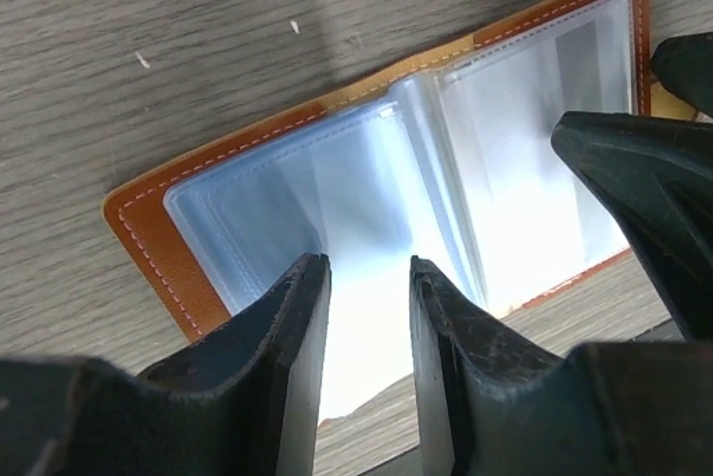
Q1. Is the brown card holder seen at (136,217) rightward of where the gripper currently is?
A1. no

